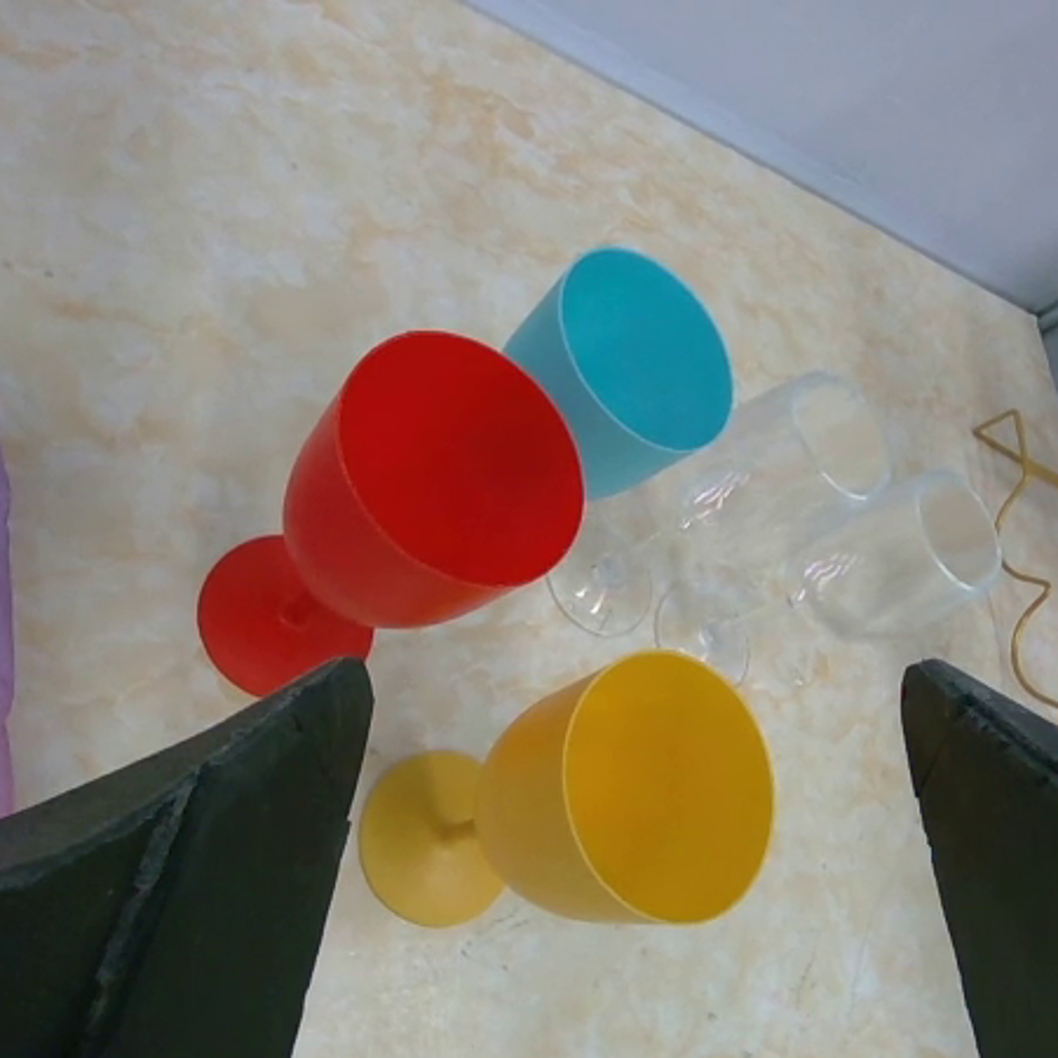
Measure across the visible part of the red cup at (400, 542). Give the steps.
Physical span ≈ 6.8 cm
Edges: (295, 468), (485, 602)
Apparent span = sqrt((485 - 295)^2 + (602 - 468)^2) = 232 px
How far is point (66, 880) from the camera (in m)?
0.072
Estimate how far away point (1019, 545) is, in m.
0.791
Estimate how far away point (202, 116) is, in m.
0.453
